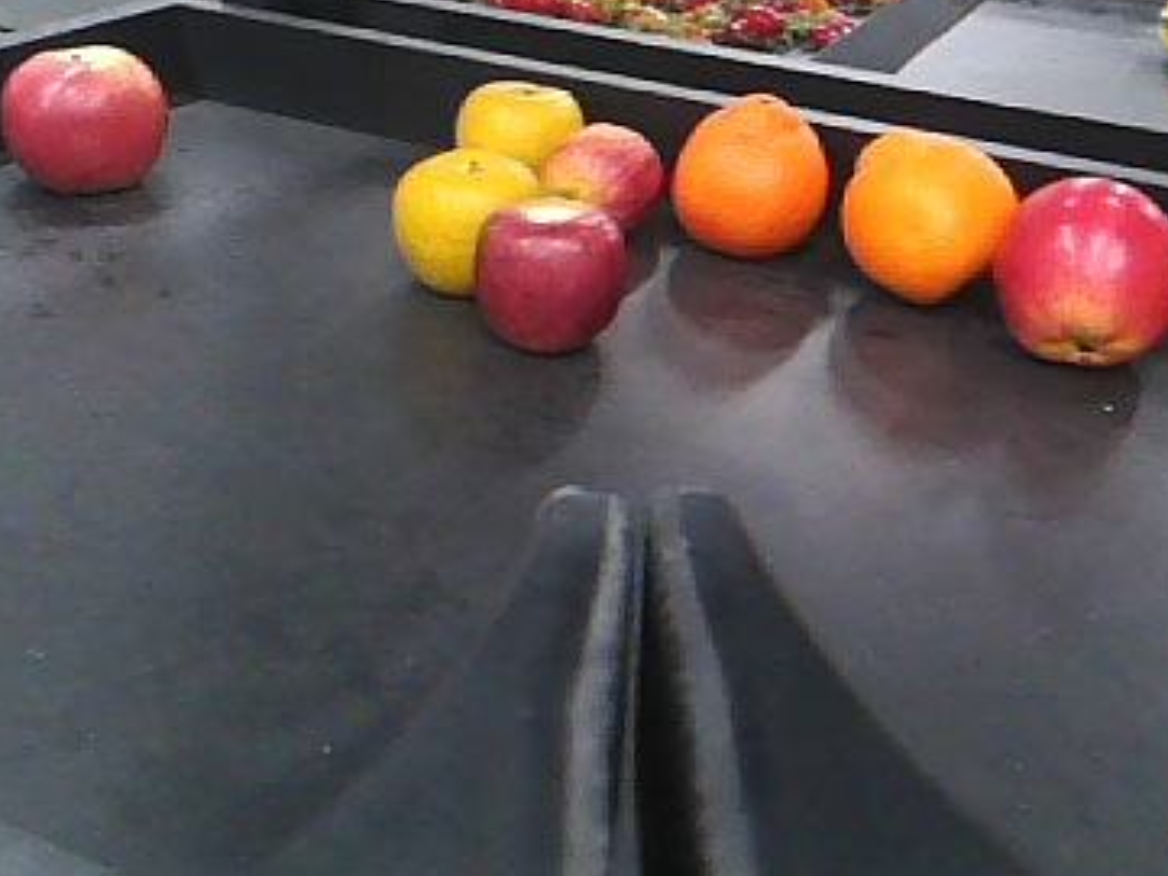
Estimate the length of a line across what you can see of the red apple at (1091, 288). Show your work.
Actual size: about 9.5 cm
Endpoints: (1091, 179), (1091, 363)
Size in the image = 363 - 179 = 184 px
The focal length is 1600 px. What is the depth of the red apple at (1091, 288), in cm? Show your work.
Distance = focal length * actual size / size in the image = 1600 * 9.5 / 184 = 82.6 cm
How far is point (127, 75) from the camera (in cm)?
97.7
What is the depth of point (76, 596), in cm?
60.0
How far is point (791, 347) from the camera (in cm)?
84.8
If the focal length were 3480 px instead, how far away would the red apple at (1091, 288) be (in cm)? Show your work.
Distance = focal length * actual size / size in the image = 3480 * 9.5 / 184 = 179.7 cm
